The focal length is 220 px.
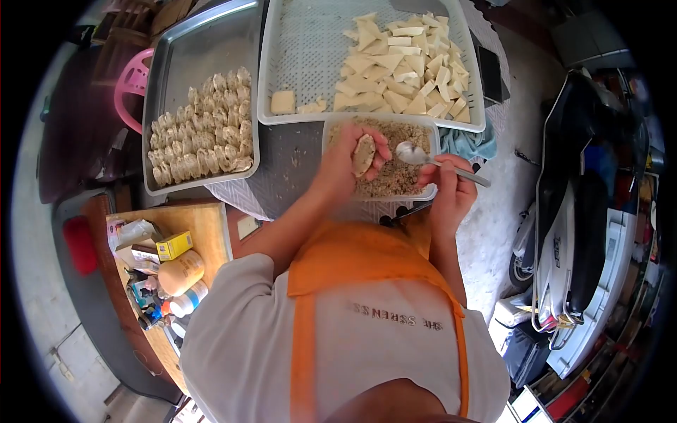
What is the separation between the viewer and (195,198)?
1093 millimetres

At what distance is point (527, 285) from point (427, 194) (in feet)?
3.913

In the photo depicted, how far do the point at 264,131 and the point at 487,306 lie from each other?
1.807m

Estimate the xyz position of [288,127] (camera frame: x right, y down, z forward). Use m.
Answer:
(-0.109, -0.190, 0.397)

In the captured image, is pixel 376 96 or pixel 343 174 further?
pixel 376 96

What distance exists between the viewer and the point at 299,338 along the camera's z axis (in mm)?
162

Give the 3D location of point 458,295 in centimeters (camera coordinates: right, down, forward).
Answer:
(22.1, 13.9, 35.4)

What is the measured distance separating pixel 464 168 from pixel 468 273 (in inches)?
52.08

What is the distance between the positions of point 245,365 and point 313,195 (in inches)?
8.80

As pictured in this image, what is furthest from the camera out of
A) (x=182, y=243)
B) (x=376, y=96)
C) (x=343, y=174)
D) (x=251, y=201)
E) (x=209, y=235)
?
(x=209, y=235)

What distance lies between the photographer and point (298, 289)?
20.6 cm

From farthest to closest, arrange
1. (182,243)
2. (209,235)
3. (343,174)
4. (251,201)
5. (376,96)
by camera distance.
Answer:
(209,235), (182,243), (251,201), (376,96), (343,174)

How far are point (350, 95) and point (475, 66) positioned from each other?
0.308 meters

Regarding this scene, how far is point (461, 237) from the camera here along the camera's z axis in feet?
4.061

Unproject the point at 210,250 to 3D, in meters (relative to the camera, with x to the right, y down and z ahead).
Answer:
(-0.416, 0.088, 0.590)

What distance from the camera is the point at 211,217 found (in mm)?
572

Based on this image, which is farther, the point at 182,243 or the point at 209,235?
the point at 209,235

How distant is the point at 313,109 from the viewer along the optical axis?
1.195 feet

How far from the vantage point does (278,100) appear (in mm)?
359

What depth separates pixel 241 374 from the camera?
0.121m

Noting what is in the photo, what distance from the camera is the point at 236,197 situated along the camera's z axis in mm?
426

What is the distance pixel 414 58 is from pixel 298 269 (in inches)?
16.38
